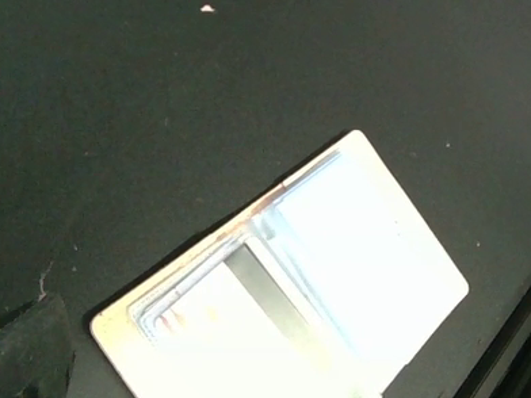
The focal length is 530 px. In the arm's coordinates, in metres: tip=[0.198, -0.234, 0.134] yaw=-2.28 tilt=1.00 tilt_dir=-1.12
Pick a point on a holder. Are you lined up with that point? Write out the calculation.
Holder: pixel (398, 272)
Going straight down, the gripper lands at: (141, 360)
Offset right in the picture ≈ 0.118 m
Offset up in the picture ≈ 0.044 m
Picture right, in the arm's axes = (cos(yaw), sin(yaw)) = (cos(-2.28), sin(-2.28)) = (-0.651, -0.759)
Picture up, in the arm's axes = (-sin(yaw), cos(yaw)) = (0.759, -0.651)
Move = offset right * picture right + offset up * picture up = 0.118 * (-0.651, -0.759) + 0.044 * (0.759, -0.651) = (-0.043, -0.118) m
Target = tip + move = (0.198, -0.234) + (-0.043, -0.118) = (0.155, -0.352) m
Length of the move = sqrt((-0.043)^2 + (-0.118)^2) = 0.126 m
Lined up (within 0.02 m)? 0.126 >= 0.02, so no
